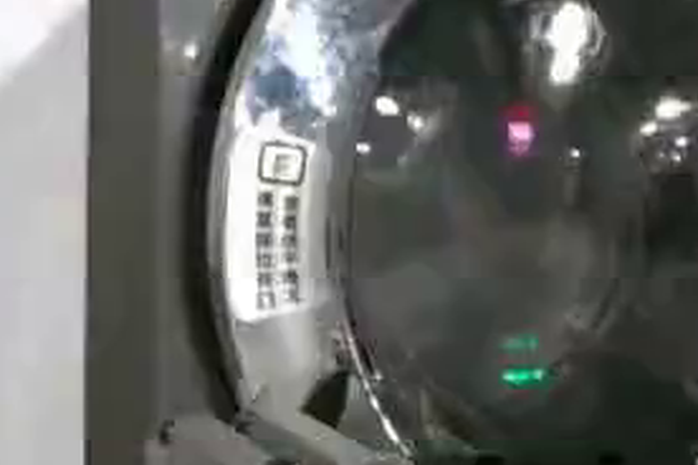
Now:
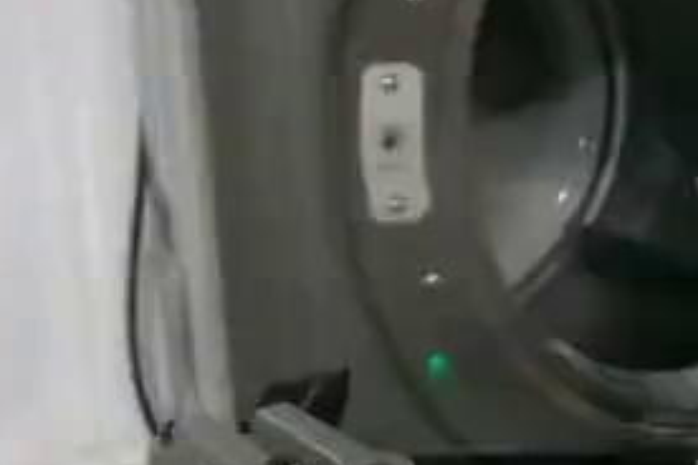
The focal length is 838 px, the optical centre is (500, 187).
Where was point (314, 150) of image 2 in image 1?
[167, 219]
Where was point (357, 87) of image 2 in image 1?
[212, 167]
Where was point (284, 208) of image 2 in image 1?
[135, 267]
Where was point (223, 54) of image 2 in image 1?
[102, 132]
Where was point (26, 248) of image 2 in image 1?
[63, 313]
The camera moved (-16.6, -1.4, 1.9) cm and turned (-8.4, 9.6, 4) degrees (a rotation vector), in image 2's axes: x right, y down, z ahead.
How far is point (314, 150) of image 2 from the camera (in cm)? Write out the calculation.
Match in image 1: (167, 219)
Lens distortion: small
Corrected for the turn = (167, 219) rotated by (8.4, -9.6, -4) degrees = (-12, 124)
Shift in x = -12 - 314 = -326 px
Pixels from centre = -12 - 500 = -512 px
Depth = (focal length * move right - pixels from centre * move ahead) / shift = (838 * (-16.6) - (-512) * 1.9) / (-326) = (-13910.8 - (-972.8)) / (-326) = -12938 / (-326) = 39.7 cm
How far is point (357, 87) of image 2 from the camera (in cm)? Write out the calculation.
Match in image 1: (212, 167)
Lens distortion: small
Corrected for the turn = (212, 167) rotated by (8.4, -9.6, -4) degrees = (33, 64)
Shift in x = 33 - 357 = -324 px
Pixels from centre = 33 - 500 = -467 px
Depth = (focal length * move right - pixels from centre * move ahead) / shift = (838 * (-16.6) - (-467) * 1.9) / (-324) = (-13910.8 - (-887.3)) / (-324) = -13023.5 / (-324) = 40.2 cm
